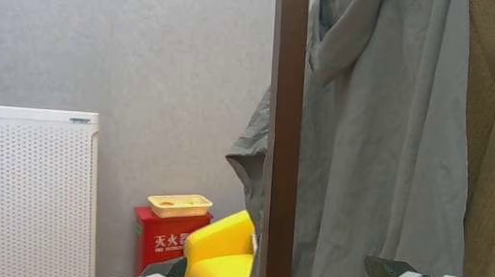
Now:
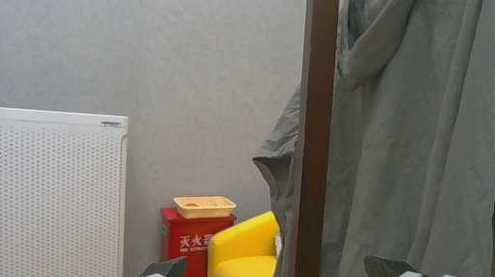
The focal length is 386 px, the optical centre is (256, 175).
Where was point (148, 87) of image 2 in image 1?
[120, 83]
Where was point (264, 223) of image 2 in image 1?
[240, 222]
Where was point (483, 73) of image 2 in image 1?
[454, 67]
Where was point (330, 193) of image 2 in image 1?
[302, 192]
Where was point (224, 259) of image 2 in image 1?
[200, 259]
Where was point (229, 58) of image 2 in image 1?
[204, 54]
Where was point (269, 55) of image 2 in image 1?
[245, 51]
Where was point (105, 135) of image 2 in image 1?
[74, 132]
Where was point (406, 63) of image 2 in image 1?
[377, 57]
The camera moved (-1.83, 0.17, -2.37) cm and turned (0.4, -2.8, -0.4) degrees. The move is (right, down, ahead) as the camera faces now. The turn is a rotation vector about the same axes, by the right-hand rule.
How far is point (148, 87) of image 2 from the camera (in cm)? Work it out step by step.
In image 1: (120, 83)
Lens distortion: small
Without the rotation = (120, 83) rotated by (-0.4, 2.8, 0.4) degrees = (142, 86)
Disparity in x = 142 - 148 = -6 px, too small to triangulate
Estimated depth ≈ 160.9 cm
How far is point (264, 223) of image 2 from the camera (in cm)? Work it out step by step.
In image 1: (240, 222)
Lens distortion: small
Without the rotation = (240, 222) rotated by (-0.4, 2.8, 0.4) degrees = (259, 225)
Disparity in x = 259 - 264 = -5 px, too small to triangulate
Estimated depth ≈ 167.5 cm
